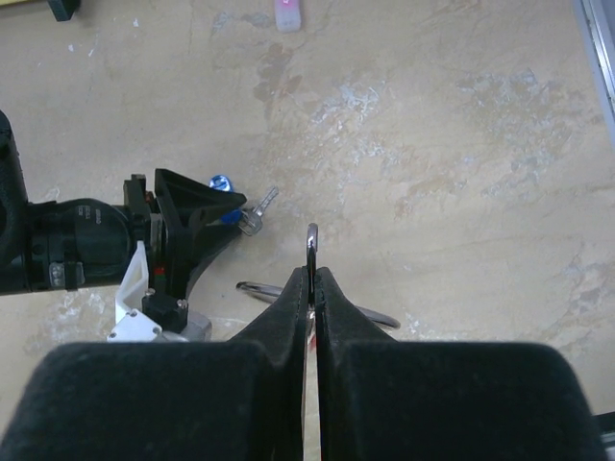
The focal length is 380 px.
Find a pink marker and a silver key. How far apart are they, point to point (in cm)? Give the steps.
Pink marker: at (286, 21), depth ~ 35.4 cm
Silver key: at (251, 223), depth ~ 36.4 cm
Gap in the image plane ~ 19.4 cm
Depth gap = 36.4 - 35.4 = 1.0 cm
Total distance = sqrt(gap in the image plane**2 + depth gap**2) = sqrt(19.4**2 + 1.0**2) = 19.4 cm
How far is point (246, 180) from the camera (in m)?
0.366
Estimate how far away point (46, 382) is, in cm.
3.2
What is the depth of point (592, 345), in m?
0.346
